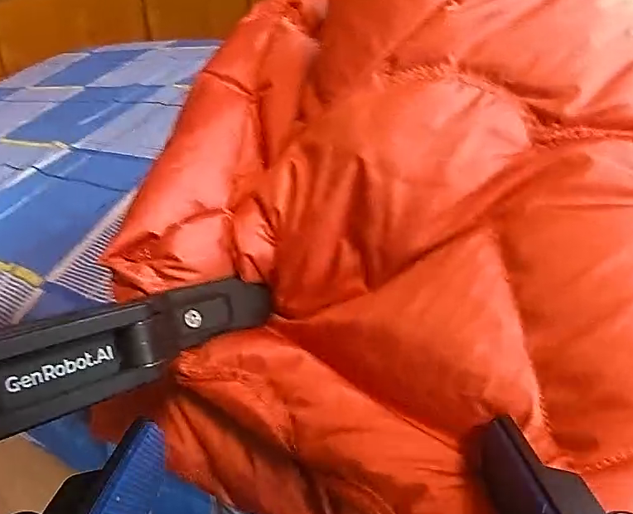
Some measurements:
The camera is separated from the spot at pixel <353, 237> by 13.7 cm.
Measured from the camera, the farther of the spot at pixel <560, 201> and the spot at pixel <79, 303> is the spot at pixel <79, 303>.
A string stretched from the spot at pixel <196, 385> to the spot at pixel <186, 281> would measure 3.0 cm.
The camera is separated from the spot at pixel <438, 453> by 11.1 cm.
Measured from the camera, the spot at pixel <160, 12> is 111.0 cm away.
